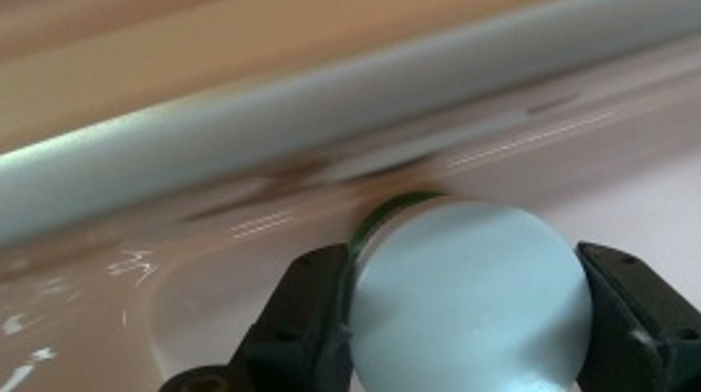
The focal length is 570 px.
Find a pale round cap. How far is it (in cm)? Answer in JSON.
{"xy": [469, 320], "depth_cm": 8.9}
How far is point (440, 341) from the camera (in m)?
0.089
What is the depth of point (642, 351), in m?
0.076
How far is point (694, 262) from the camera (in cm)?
15.7
